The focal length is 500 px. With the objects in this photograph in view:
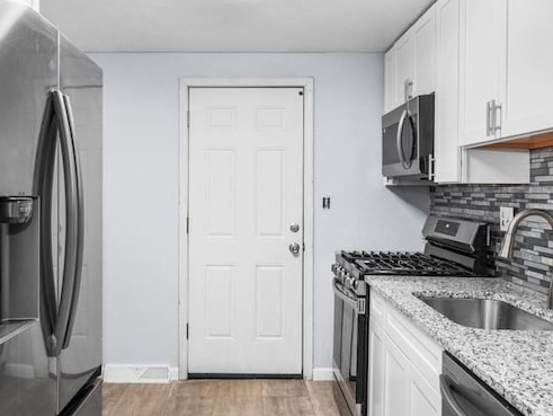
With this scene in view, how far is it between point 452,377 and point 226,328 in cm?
232

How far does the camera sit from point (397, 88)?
3.26 m

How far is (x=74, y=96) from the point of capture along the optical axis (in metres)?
1.39

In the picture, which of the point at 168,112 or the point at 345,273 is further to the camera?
the point at 168,112

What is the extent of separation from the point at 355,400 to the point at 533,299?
41.1 inches

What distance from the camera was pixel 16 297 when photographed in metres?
1.14

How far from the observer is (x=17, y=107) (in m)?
1.07

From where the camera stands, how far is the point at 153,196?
139 inches

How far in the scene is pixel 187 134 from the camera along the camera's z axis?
11.6ft

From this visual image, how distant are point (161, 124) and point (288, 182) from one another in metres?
1.00

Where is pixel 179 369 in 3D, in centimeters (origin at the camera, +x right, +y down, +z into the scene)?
(-70, 116, 355)

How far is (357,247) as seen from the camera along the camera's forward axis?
3.62 metres

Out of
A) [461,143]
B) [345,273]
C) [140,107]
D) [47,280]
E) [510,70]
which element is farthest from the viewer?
[140,107]

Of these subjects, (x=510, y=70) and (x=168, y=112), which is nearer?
(x=510, y=70)

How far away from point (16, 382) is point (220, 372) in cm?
264

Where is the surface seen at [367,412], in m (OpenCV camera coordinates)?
(0.46, 1.04, 2.58)

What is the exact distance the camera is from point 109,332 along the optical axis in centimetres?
355

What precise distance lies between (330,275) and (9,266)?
2713 millimetres

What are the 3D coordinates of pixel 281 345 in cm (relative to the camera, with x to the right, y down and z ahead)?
(3, 100, 362)

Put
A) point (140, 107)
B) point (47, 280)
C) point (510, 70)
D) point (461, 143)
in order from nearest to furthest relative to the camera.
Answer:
point (47, 280)
point (510, 70)
point (461, 143)
point (140, 107)

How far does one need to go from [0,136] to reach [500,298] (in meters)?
1.95

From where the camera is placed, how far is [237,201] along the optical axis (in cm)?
357

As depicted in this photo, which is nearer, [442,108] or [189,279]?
[442,108]
